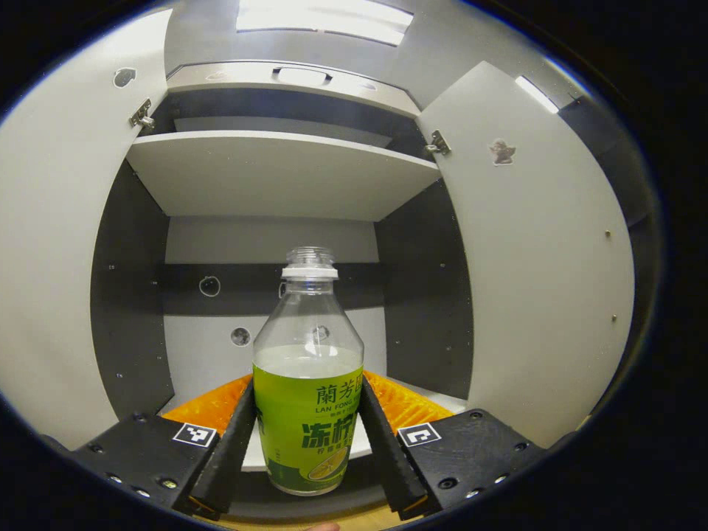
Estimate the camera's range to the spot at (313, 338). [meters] 0.110 meters
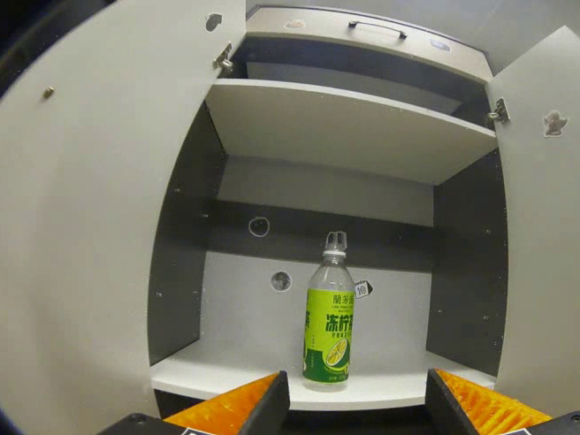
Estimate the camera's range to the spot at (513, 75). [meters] 0.314 meters
